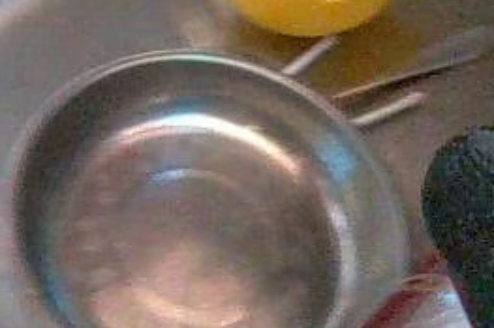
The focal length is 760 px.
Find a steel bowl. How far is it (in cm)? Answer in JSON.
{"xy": [196, 223], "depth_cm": 35.2}
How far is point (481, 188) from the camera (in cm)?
9.0
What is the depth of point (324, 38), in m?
0.41
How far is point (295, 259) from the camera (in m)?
0.33
